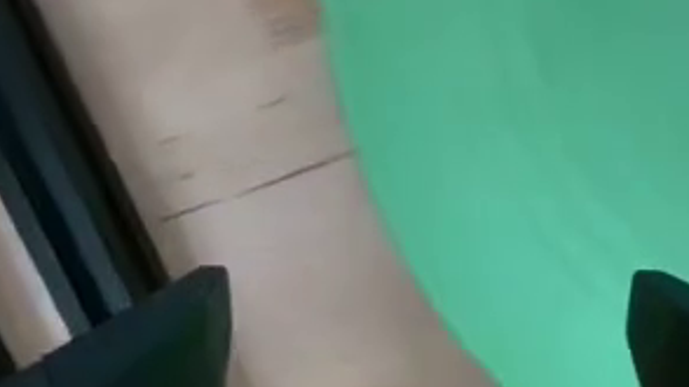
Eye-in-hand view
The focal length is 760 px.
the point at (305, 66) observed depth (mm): 180
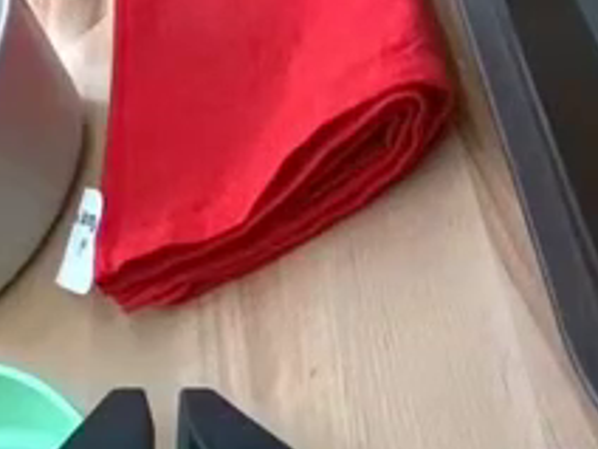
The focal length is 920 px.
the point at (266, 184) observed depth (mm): 254
